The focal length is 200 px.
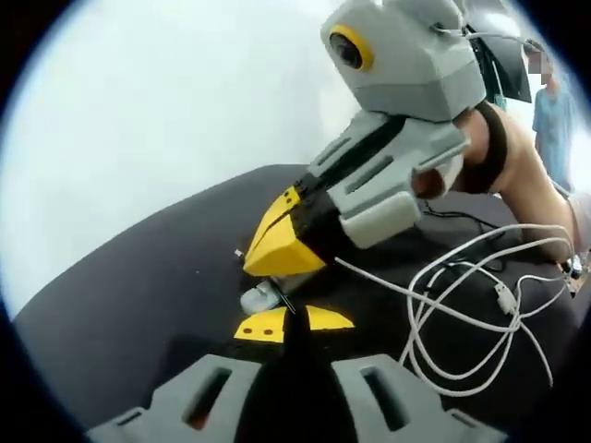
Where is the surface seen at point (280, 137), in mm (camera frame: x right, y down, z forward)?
(-62, -259, 553)

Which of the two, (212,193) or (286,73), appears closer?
(212,193)

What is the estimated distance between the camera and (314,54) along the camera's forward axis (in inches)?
23.36

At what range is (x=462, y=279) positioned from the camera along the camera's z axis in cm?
8.7

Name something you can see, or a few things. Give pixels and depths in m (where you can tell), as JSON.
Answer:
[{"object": "black counter", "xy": [138, 277], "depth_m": 0.141}, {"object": "plug", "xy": [260, 296], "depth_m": 0.121}, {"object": "white wire", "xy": [469, 319]}]

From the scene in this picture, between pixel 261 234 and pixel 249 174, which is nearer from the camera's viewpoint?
pixel 261 234

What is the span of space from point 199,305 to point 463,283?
0.209 m

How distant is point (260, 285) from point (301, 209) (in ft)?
0.209

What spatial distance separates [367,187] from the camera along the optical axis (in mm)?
72

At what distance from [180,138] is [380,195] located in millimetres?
383

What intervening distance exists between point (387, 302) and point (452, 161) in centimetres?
9.9

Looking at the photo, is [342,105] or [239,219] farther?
[342,105]

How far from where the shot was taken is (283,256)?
9.3cm

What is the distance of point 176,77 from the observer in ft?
0.799

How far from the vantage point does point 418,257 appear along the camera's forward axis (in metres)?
0.153

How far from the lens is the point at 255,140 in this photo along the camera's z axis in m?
0.474

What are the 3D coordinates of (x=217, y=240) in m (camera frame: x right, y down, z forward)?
(-0.091, 0.020, 0.200)

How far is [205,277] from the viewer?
147 millimetres
